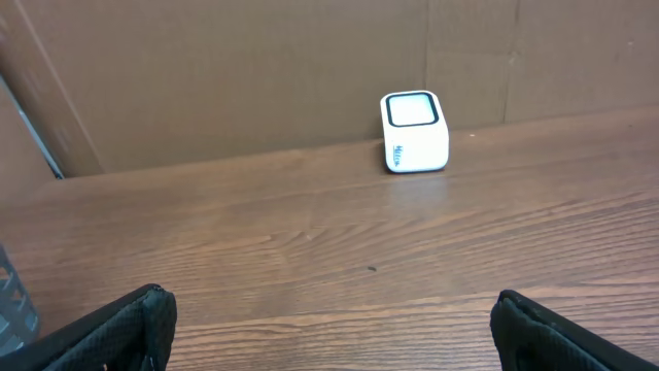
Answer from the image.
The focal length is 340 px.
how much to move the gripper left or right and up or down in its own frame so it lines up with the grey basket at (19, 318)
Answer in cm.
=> Left by 22.3 centimeters and down by 11.8 centimeters
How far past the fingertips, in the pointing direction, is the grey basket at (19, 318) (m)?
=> 0.101 meters
